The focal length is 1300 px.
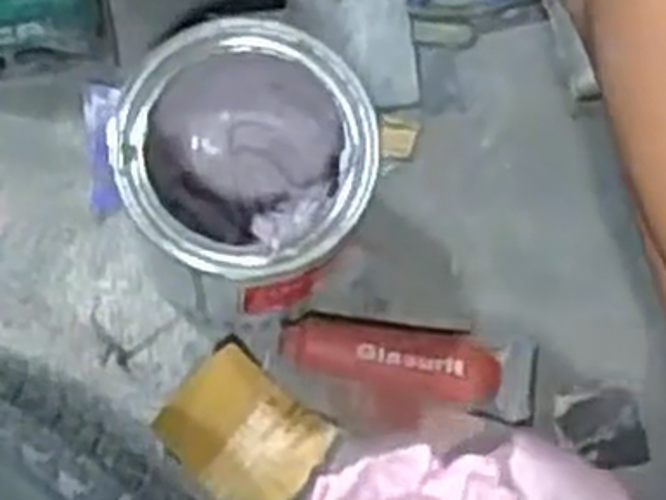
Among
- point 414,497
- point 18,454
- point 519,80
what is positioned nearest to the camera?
point 18,454

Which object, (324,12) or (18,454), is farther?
(324,12)

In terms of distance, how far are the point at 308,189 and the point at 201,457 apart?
0.134 m

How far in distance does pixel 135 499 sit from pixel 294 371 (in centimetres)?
15.6

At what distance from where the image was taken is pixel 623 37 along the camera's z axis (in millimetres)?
455

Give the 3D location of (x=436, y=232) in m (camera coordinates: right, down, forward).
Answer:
(0.050, -0.008, 0.637)

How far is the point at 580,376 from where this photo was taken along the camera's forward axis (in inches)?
24.59

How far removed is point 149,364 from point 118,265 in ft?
0.164

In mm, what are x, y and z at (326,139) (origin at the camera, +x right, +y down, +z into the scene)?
(-3, -52, 607)

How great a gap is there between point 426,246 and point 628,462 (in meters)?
0.138

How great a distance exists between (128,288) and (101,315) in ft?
0.061

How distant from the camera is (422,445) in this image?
613 millimetres

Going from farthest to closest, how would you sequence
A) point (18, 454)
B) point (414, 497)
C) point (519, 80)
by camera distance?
point (519, 80)
point (414, 497)
point (18, 454)

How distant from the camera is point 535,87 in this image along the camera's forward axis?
0.659m

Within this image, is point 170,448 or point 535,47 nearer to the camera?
point 170,448

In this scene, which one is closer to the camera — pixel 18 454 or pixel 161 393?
pixel 18 454

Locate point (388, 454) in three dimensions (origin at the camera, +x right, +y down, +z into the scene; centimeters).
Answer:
(2.6, 9.5, 61.2)

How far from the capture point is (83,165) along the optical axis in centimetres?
62.5

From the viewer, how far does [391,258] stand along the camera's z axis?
63.0cm

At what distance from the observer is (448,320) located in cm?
62.5

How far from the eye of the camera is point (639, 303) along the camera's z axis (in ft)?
2.086

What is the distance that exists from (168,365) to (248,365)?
0.125 ft

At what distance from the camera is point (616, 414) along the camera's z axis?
62.2cm
